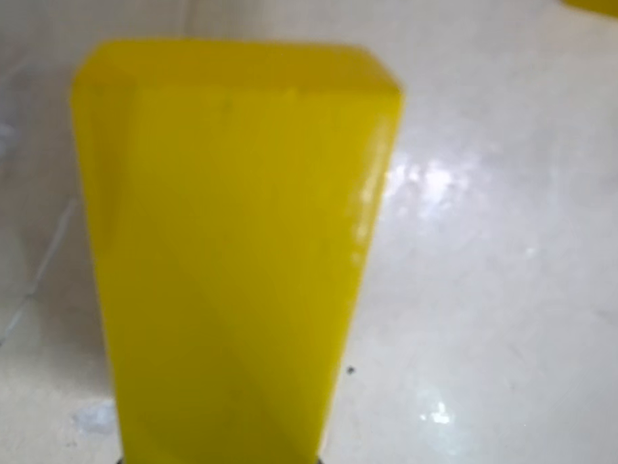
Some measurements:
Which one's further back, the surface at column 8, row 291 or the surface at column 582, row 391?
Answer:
surface at column 582, row 391
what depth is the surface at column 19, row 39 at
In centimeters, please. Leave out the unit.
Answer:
6
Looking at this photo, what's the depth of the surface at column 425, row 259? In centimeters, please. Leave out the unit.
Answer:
9
